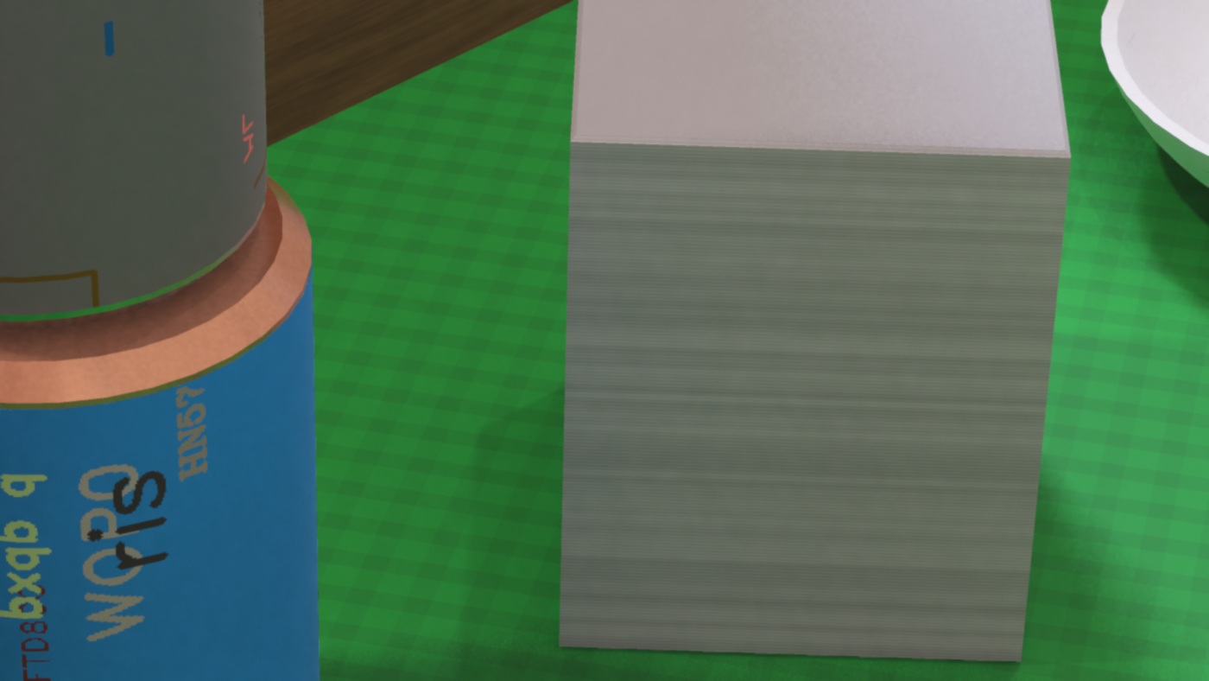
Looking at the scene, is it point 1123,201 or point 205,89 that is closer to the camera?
point 205,89

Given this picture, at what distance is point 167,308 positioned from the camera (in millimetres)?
578

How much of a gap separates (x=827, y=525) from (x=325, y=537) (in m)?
0.092

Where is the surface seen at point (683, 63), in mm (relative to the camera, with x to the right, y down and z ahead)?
(12, -43, 661)

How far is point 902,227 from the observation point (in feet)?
2.130

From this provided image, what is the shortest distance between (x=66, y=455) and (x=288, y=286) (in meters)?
0.041

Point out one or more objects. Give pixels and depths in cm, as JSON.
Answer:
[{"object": "box", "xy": [809, 324], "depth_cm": 65.9}]

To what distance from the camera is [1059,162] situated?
642mm

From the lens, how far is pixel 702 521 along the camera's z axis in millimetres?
681

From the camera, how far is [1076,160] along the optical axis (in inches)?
32.66

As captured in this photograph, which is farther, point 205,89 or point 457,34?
point 457,34

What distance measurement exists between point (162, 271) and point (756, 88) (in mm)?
121

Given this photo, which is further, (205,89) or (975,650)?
(975,650)

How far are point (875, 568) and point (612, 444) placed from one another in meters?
0.049

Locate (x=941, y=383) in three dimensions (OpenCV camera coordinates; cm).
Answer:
(5.3, 0.7, 66.5)

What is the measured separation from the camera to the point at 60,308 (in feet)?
1.861

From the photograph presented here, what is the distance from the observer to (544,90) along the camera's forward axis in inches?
33.35

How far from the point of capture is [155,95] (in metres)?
0.556
